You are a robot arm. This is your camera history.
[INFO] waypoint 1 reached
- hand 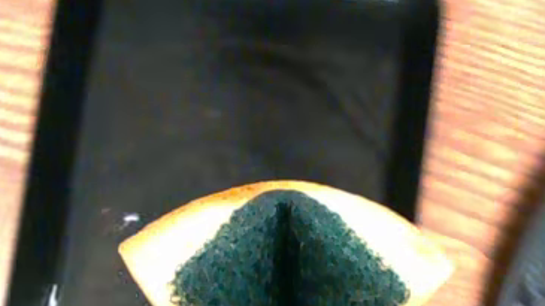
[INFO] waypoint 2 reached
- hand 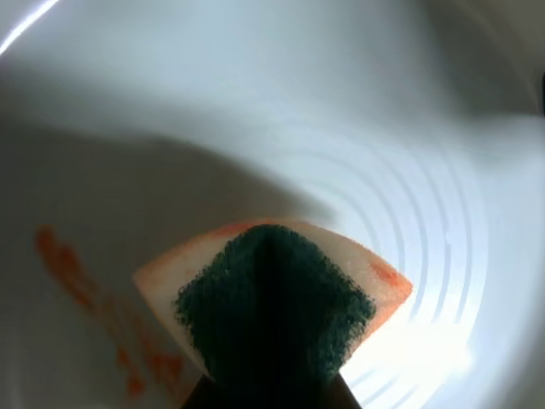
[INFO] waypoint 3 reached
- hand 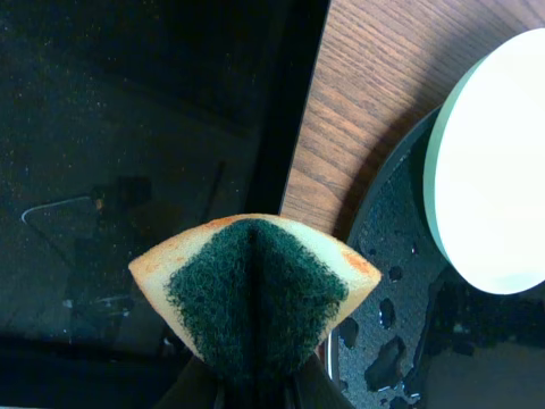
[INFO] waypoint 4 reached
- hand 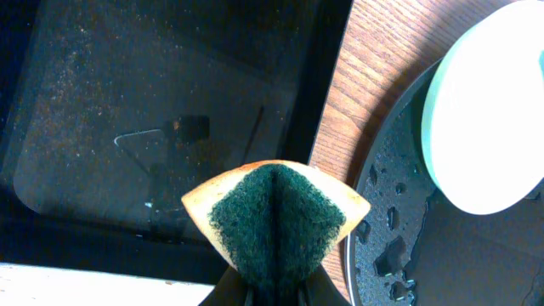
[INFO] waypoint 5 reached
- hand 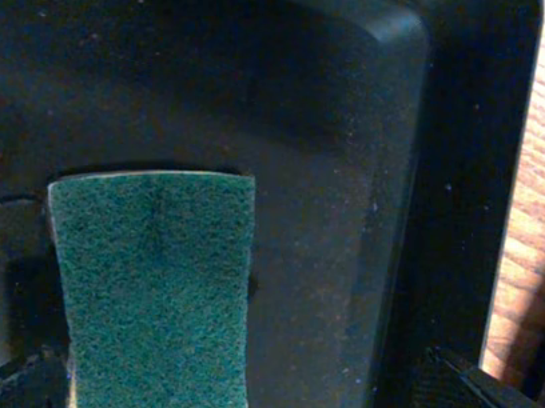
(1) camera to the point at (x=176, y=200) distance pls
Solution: About 11.7 centimetres
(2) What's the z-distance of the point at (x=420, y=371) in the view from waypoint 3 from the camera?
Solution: About 27.8 centimetres
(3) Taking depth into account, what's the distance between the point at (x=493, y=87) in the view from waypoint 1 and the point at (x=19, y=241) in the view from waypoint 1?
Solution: About 26.9 centimetres
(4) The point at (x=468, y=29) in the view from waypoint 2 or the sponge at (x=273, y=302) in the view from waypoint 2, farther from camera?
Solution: The point at (x=468, y=29) in the view from waypoint 2
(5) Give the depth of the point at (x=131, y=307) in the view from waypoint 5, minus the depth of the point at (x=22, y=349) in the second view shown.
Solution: 2.7 centimetres
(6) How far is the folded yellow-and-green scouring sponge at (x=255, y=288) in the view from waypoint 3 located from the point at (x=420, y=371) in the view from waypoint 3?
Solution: About 25.7 centimetres
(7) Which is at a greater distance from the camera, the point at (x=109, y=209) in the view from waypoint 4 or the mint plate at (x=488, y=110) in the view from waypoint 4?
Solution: The mint plate at (x=488, y=110) in the view from waypoint 4
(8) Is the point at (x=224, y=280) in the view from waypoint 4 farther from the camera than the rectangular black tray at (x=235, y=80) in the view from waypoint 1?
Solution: No
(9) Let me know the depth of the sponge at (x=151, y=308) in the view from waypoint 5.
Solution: About 11.5 centimetres
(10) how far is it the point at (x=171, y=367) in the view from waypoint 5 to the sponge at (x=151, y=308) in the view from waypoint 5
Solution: About 1.8 centimetres
